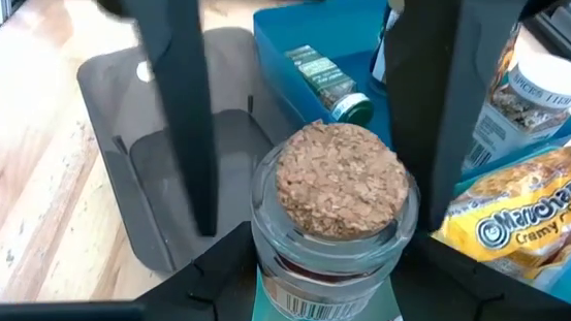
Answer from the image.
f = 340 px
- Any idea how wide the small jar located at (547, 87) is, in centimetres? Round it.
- Looks like 4 cm.
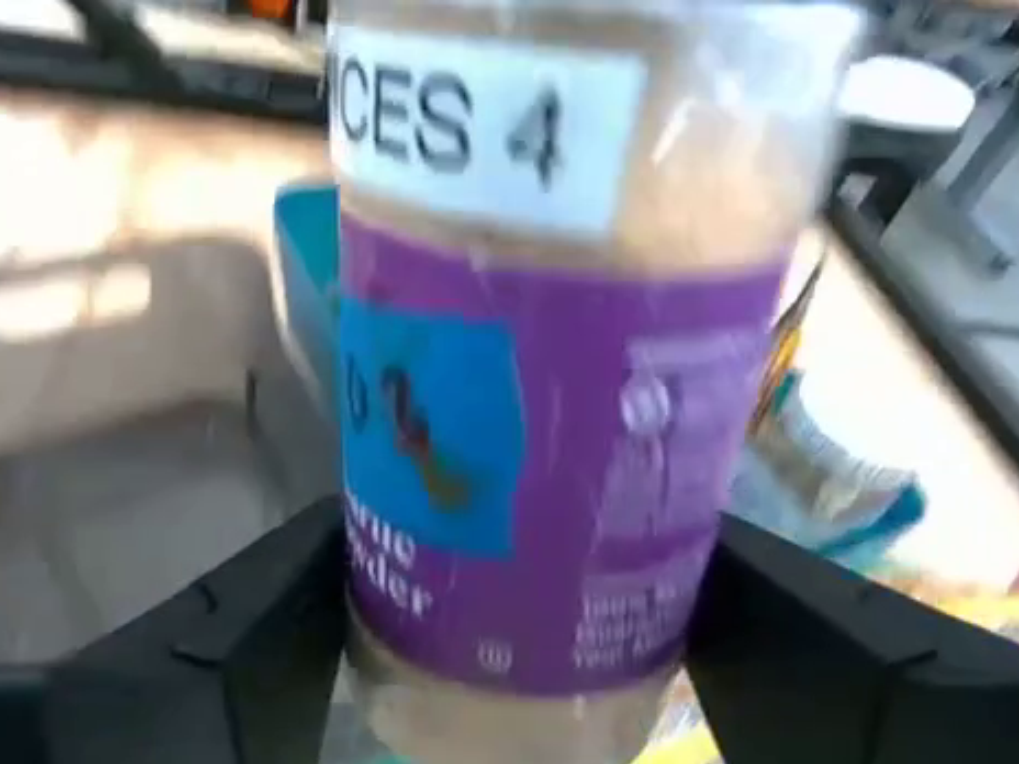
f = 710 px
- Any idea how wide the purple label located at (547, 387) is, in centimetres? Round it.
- Looks like 4 cm.
